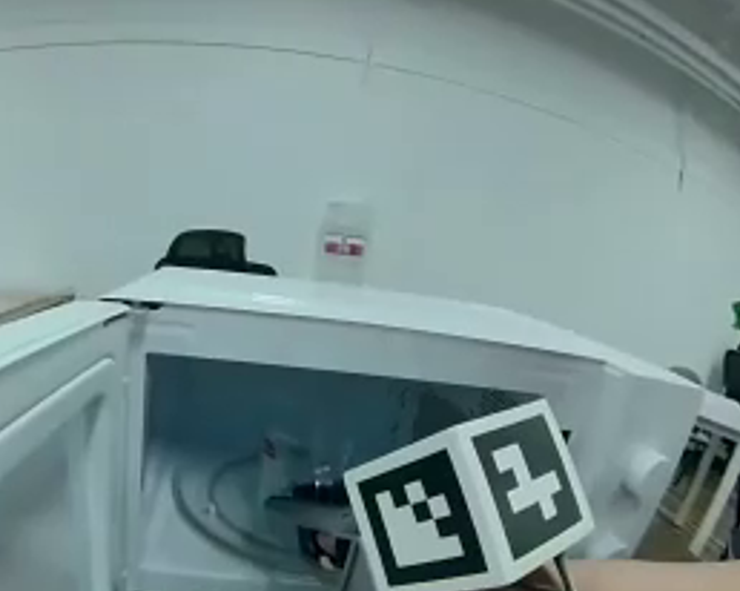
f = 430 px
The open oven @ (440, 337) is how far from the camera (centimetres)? 29.3 centimetres
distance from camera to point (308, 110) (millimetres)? 2384 millimetres
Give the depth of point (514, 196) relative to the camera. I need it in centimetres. 279.6 centimetres
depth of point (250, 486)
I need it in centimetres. 41.3 centimetres
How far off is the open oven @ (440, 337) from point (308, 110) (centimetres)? 236.2 centimetres
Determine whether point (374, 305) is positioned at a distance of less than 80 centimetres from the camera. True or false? true
